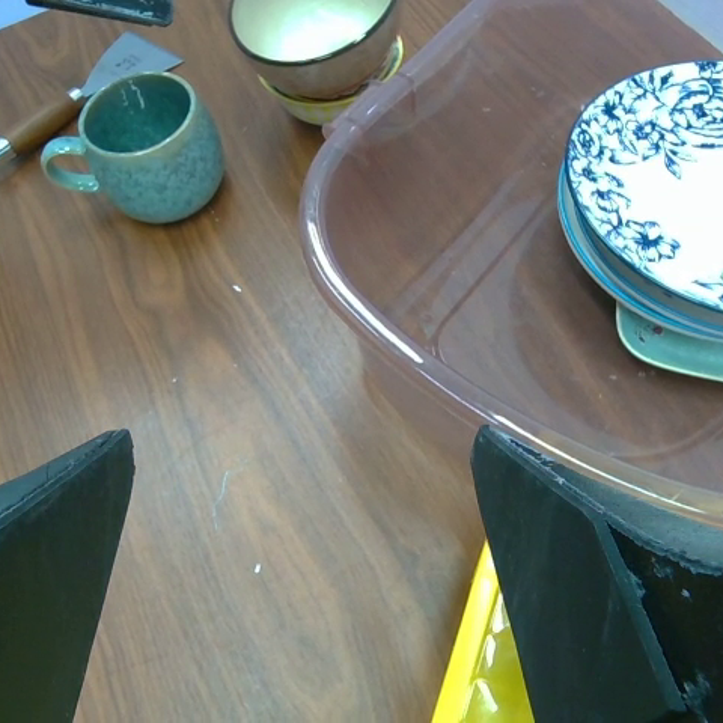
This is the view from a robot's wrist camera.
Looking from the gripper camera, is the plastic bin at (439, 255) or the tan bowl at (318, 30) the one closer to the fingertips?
the plastic bin
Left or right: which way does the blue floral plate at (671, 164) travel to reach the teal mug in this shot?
left
